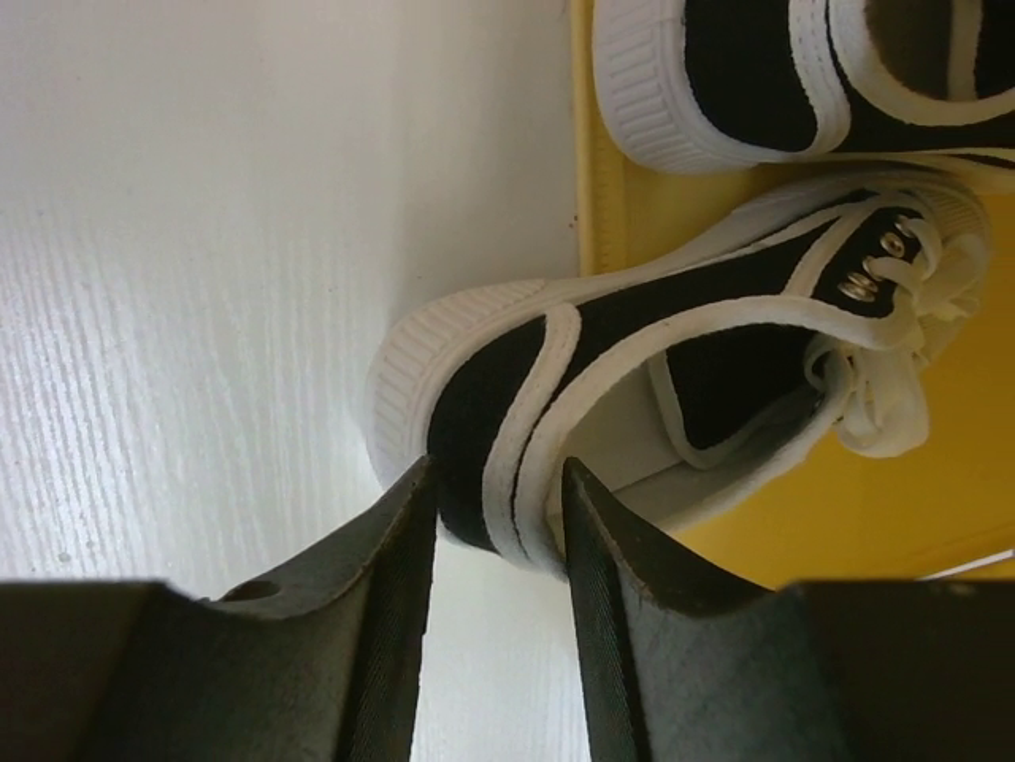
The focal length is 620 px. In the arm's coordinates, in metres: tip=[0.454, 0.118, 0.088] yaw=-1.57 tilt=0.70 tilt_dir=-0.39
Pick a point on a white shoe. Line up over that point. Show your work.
White shoe: pixel (689, 372)
Spot straight below the gripper: (496, 469)
Gap right in the picture ≈ 0.086 m
Gap up in the picture ≈ 0.008 m
Picture right, in the arm's axes = (cos(yaw), sin(yaw)) = (cos(-1.57), sin(-1.57)) = (0.001, -1.000)
Picture up, in the arm's axes = (-sin(yaw), cos(yaw)) = (1.000, 0.001)
Move = gap right × picture right + gap up × picture up = 0.086 × (0.001, -1.000) + 0.008 × (1.000, 0.001) = (0.008, -0.086) m
Target = tip + move = (0.454, 0.118) + (0.008, -0.086) = (0.462, 0.032) m
Distance to move = √(0.008² + (-0.086)²) = 0.086 m
Lined up before moving (within 0.02 m)? 0.086 ≥ 0.02, so no
